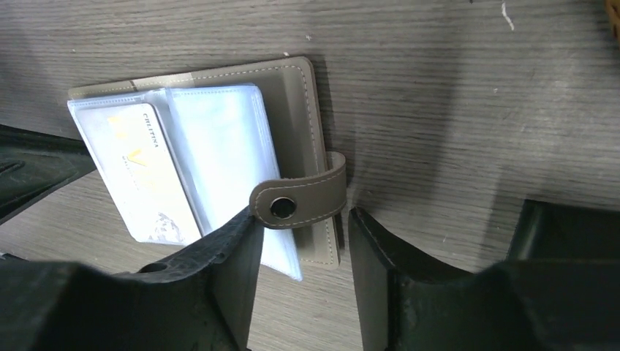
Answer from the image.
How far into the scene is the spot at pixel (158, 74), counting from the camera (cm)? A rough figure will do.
16 cm

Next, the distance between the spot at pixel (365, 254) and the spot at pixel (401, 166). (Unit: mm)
46 mm

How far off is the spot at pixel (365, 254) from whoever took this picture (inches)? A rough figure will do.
4 in

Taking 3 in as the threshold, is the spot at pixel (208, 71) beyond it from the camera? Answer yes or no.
yes

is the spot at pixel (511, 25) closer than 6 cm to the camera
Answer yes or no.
no

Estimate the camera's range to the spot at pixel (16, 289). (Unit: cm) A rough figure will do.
3 cm

